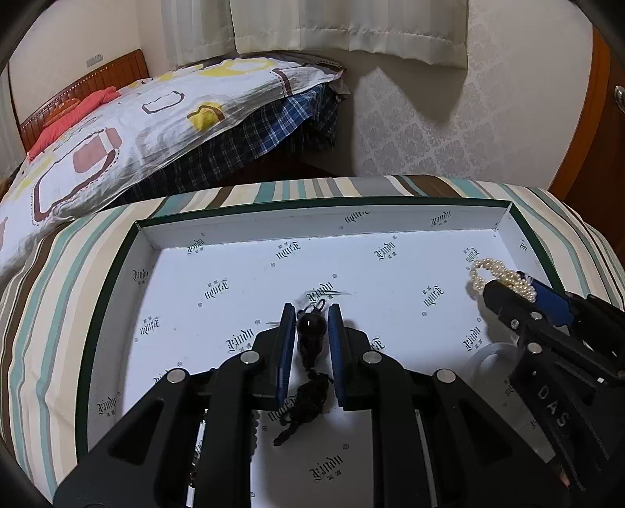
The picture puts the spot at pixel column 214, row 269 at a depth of 16.6 centimetres.
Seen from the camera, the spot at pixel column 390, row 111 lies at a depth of 62.0 centimetres.
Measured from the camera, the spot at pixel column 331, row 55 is 57.9 centimetres away.
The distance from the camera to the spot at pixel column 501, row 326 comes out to 12.6 centimetres.
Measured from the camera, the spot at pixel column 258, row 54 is 66.6 centimetres away.
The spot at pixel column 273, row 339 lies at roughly 8.7 centimetres from the camera.
